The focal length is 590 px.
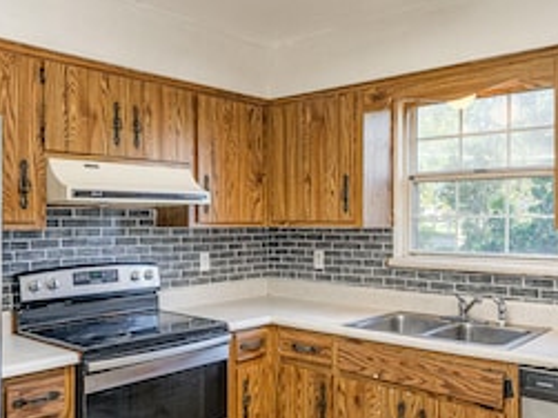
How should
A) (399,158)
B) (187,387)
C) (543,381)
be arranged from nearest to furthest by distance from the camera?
(543,381), (187,387), (399,158)

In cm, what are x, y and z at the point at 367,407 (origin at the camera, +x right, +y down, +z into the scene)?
(43, 94, 274)

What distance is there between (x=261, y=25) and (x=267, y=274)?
1.63 meters

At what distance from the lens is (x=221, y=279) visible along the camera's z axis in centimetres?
375

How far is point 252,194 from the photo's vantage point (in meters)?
3.61

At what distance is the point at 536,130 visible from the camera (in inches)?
114

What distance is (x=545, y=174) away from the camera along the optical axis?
2835mm

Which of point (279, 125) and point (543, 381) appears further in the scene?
point (279, 125)

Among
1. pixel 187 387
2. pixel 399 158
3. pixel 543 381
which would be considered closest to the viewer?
pixel 543 381

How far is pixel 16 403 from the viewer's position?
2203 mm

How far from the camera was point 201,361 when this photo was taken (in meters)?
2.77

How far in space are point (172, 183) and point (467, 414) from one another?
70.7 inches

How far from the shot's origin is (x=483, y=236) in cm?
310

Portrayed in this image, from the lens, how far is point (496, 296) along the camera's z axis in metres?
2.91

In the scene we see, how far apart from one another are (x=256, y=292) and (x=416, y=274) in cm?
117

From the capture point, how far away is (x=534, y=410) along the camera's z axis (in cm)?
218

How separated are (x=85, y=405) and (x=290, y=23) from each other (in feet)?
7.51

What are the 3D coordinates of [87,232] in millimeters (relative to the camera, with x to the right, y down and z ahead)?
(-971, 125, 3100)

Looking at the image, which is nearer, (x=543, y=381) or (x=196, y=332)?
(x=543, y=381)

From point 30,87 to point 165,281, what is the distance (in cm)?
130

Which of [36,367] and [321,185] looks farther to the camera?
[321,185]

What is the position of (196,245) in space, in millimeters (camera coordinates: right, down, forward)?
(-485, 229, 3619)

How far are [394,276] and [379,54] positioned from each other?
1261 millimetres
